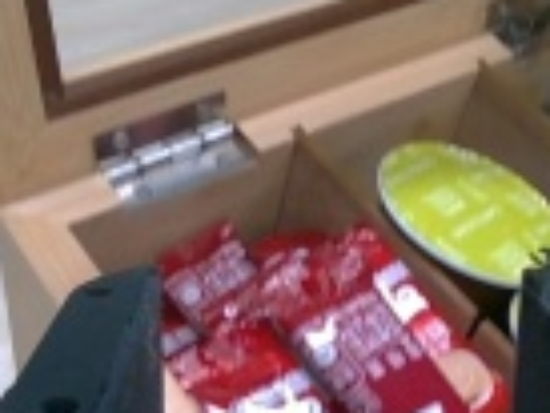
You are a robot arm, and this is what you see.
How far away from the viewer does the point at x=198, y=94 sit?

22 centimeters.

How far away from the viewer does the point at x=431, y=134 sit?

27 centimeters.

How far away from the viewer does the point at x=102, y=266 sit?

21 centimeters.

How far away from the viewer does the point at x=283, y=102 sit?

24 centimeters.

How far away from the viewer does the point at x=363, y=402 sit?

17 centimeters.

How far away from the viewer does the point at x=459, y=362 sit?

19 centimeters.

